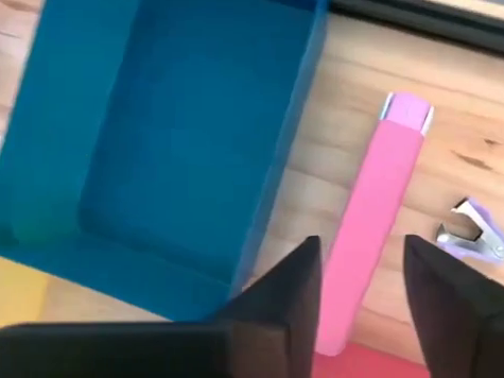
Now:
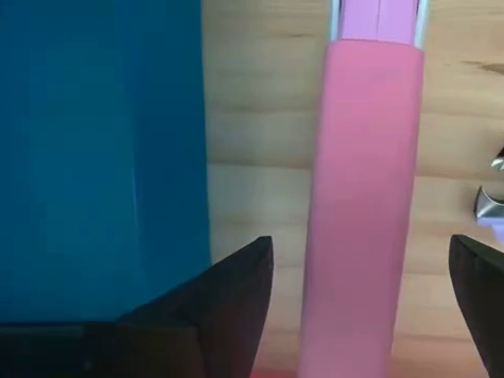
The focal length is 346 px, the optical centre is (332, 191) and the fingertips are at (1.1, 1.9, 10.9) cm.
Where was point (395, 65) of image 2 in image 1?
[408, 140]
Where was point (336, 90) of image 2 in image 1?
[378, 141]
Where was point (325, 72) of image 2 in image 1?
[373, 134]
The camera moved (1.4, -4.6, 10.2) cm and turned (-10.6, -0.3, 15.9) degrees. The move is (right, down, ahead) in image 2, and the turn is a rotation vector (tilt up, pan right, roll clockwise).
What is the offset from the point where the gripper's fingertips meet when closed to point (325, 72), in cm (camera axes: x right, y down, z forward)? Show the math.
In image 1: (373, 134)
Lens distortion: small
With the camera's turn undone = (373, 134) rotated by (10.6, 0.3, -15.9) degrees = (350, 56)
Shift in x = 350 - 325 = 25 px
Pixels from centre = 350 - 332 = 18 px
Depth = (focal length * move right - pixels from centre * move ahead) / shift = (346 * 1.4 - 18 * 10.2) / 25 = (484.4 - 183.6) / 25 = 300.8 / 25 = 12.0 cm
Right of the camera = (x - centre x) * depth / focal length = (325 - 332) * 12.0 / 346 = -0.2 cm
Down from the camera = (y - centre y) * depth / focal length = (72 - 191) * 12.0 / 346 = -4.1 cm
From the fingertips = (right, down, depth) - fingertips = (-0.2, -4.1, 12.0) - (1.1, 1.9, 10.9) = (-1.3, -6.0, 1.1) cm
Between the fingers? no
